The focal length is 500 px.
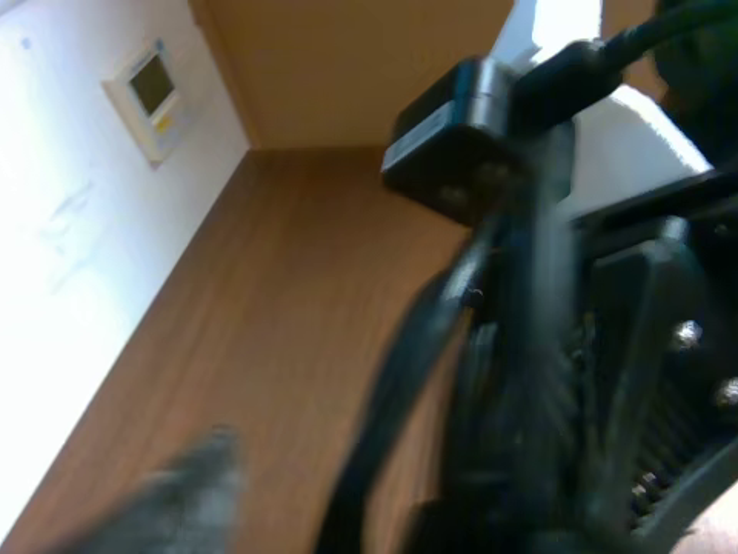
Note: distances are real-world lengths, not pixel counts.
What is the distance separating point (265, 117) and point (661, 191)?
833 millimetres

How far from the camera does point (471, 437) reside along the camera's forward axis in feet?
0.32

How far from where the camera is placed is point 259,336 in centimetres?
62.4

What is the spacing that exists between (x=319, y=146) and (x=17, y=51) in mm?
477

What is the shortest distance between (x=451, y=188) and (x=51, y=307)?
0.56 m

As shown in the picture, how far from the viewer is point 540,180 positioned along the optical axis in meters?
0.13

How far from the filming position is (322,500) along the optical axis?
1.548 ft

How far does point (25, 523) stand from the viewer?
0.51 metres

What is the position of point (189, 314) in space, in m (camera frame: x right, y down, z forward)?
(-0.243, 0.051, 0.672)

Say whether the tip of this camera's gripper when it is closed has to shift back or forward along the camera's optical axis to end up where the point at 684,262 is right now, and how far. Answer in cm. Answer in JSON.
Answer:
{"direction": "forward", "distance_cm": 2.7}

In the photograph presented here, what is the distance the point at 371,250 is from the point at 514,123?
1.851 ft

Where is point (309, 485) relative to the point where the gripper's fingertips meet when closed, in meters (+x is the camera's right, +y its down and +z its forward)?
(-0.055, 0.169, 0.389)

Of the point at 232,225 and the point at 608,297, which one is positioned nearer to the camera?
the point at 608,297

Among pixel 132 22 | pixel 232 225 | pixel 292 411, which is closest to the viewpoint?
pixel 292 411

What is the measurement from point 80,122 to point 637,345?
2.102 feet

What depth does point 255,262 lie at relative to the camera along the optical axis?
2.349 ft

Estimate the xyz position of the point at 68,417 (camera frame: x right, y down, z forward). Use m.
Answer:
(-0.352, 0.165, 0.574)

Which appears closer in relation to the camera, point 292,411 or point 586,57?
point 586,57

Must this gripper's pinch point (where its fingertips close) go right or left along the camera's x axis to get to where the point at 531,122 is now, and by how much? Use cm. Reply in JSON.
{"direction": "right", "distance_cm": 4.4}

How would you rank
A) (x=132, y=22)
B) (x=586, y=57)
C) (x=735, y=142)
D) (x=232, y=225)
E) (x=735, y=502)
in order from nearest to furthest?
(x=586, y=57), (x=735, y=142), (x=735, y=502), (x=132, y=22), (x=232, y=225)

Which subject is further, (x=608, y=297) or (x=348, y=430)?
(x=348, y=430)

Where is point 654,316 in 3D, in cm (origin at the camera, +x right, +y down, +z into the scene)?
(6.7, 0.9, 11.8)

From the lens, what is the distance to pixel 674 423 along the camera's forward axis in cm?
12.5

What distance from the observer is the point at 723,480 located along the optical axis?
12.3cm

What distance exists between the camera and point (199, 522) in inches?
2.52

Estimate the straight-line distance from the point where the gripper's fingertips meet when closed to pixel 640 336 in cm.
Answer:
7.2

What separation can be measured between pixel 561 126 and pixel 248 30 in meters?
0.77
